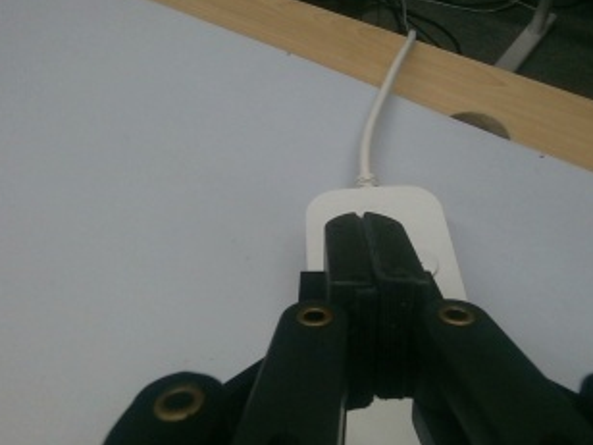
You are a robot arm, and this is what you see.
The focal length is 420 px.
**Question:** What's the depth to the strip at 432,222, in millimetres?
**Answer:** 194 mm

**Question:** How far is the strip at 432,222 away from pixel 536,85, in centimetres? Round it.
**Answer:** 20 cm

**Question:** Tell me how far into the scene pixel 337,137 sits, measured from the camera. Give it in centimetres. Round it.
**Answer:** 27 cm

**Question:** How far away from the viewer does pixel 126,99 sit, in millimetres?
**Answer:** 303 mm

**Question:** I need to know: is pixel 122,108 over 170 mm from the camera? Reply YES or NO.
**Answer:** YES

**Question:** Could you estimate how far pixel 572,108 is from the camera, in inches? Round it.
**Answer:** 12 in

